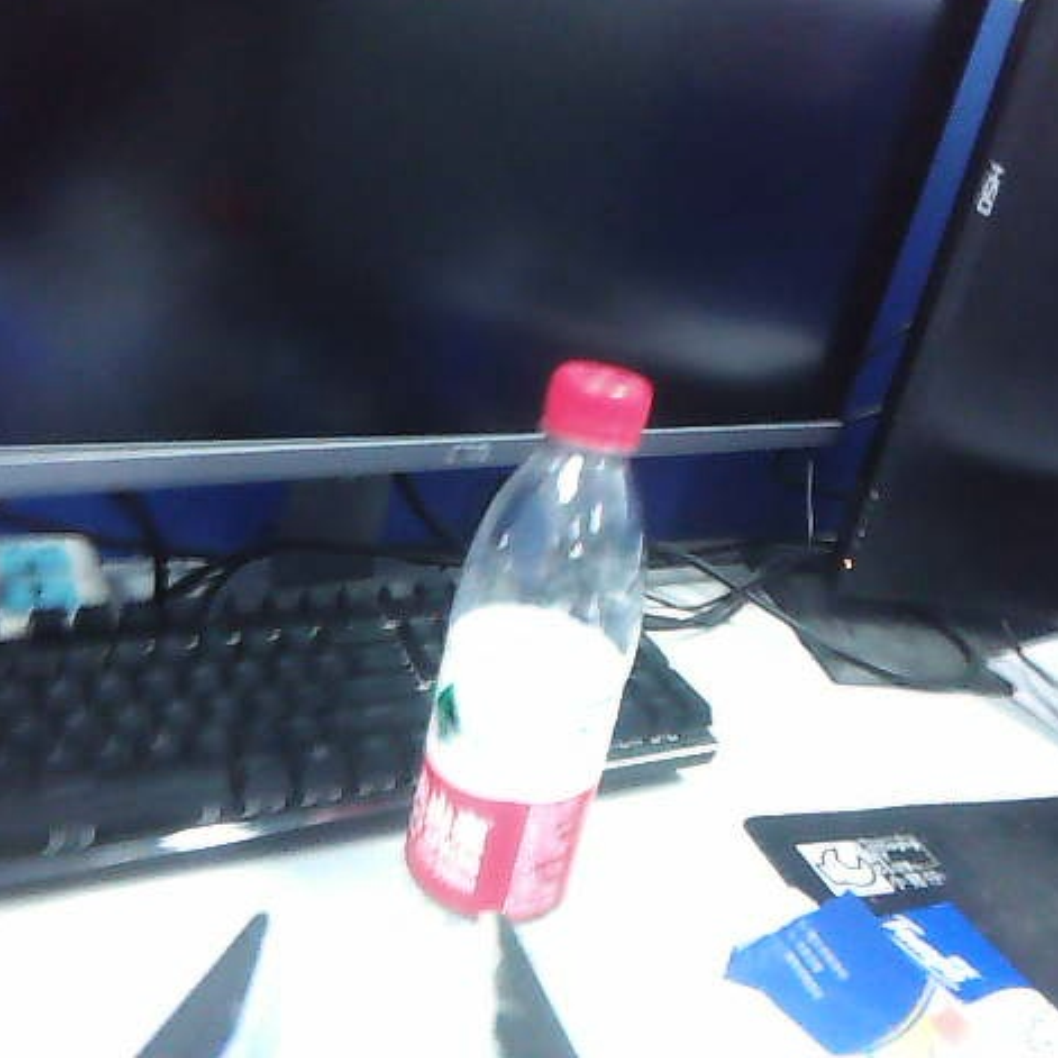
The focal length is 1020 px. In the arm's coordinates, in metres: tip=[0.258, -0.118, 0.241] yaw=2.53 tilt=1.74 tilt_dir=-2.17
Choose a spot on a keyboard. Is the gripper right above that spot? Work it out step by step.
Keyboard: pixel (169, 701)
Spot straight below the gripper: below the image
Gap right in the image ≈ -0.097 m
Gap up in the image ≈ 0.296 m
Image right, in the arm's axes = (cos(yaw), sin(yaw)) = (cos(2.53), sin(2.53)) = (-0.819, 0.574)
Image up, in the arm's axes = (-sin(yaw), cos(yaw)) = (-0.574, -0.819)
Move = gap right × image right + gap up × image up = -0.097 × (-0.819, 0.574) + 0.296 × (-0.574, -0.819) = (-0.090, -0.298) m
Goal = tip + move = (0.258, -0.118) + (-0.090, -0.298) = (0.168, -0.416) m
Distance to move = √((-0.090)² + (-0.298)²) = 0.311 m
Lined up (within 0.02 m)? 0.311 ≥ 0.02, so no
